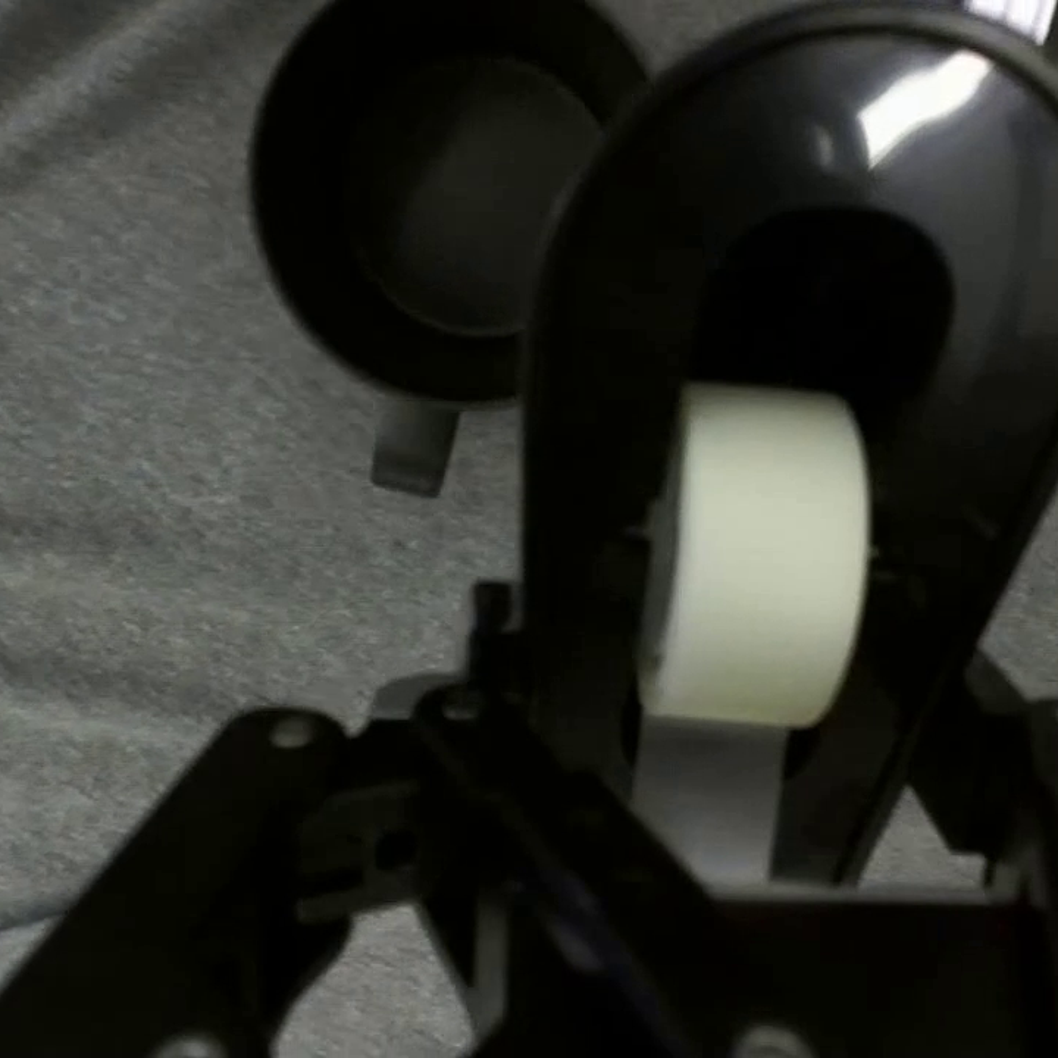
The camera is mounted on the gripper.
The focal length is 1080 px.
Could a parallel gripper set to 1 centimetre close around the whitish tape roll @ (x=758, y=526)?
nope

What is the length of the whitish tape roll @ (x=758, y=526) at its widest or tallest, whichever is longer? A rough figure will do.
My estimate is 4 centimetres.

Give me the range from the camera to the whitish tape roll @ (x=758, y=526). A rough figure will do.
Around 13 centimetres.

